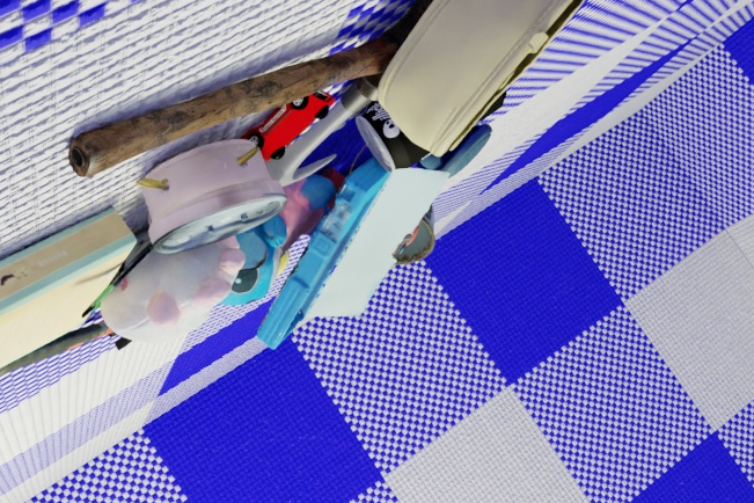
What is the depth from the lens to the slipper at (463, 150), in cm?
152.4
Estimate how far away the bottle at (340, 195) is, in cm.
129.2
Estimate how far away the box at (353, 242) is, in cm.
121.6
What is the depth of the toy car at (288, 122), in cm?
92.0
